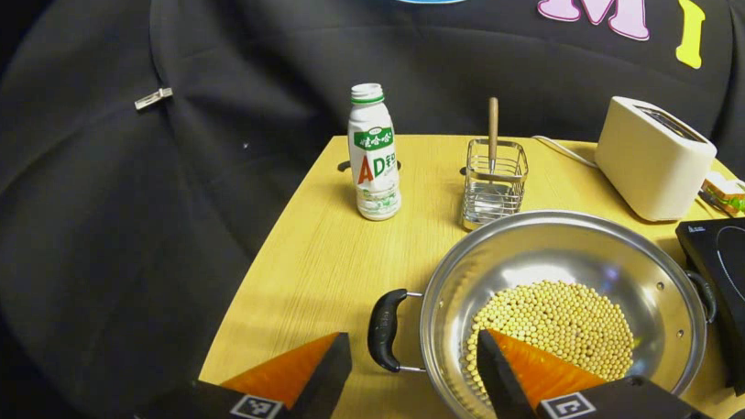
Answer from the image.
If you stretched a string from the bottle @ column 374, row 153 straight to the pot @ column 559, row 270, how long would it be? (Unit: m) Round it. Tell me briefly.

Around 0.26 m.

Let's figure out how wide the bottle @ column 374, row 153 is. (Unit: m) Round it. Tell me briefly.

Maybe 0.06 m.

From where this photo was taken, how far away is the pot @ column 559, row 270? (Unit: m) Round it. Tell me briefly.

Estimated at 0.29 m.

